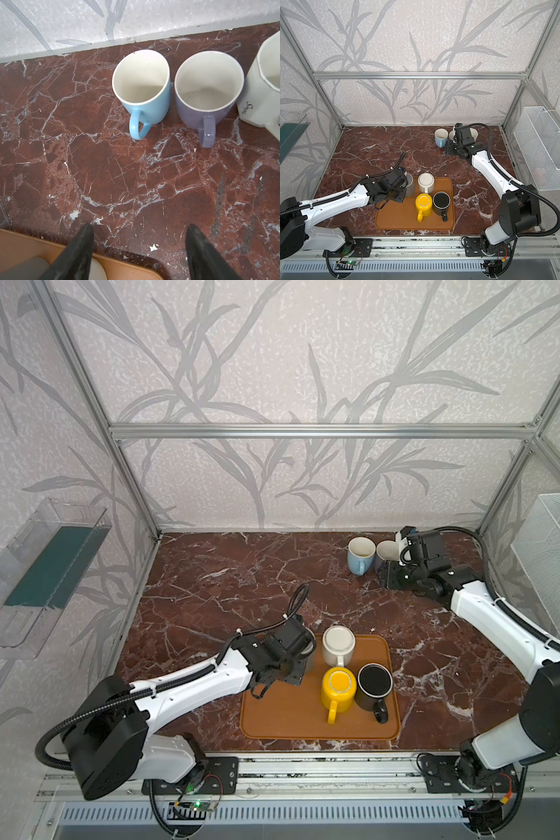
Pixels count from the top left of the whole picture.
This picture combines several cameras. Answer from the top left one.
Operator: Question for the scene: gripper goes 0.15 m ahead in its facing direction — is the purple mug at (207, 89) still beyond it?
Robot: Yes
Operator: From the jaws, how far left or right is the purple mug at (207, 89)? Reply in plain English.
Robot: The lateral offset of the purple mug at (207, 89) from the gripper fingertips is 0.131 m right.
